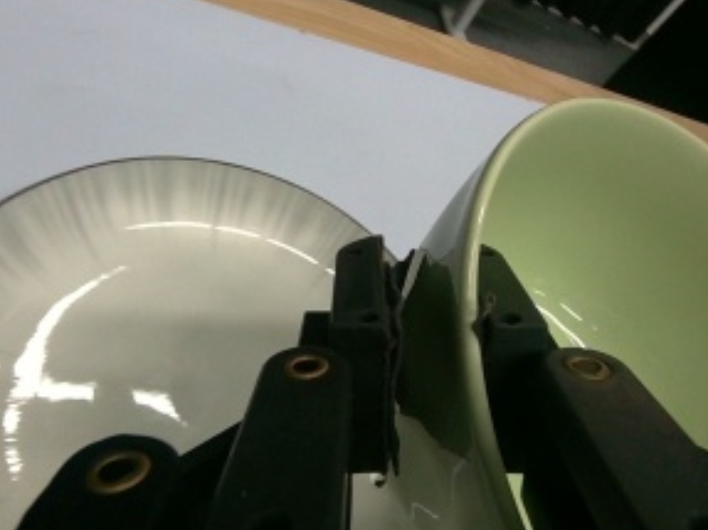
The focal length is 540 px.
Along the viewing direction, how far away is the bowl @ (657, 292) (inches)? 7.2 inches
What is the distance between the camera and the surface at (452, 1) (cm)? 198.2 centimeters
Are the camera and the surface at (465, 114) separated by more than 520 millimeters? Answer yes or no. No
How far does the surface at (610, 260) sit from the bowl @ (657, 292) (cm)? 1.9 centimeters
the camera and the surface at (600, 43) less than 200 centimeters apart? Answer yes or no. No
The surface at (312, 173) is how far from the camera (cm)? 28.7 centimeters
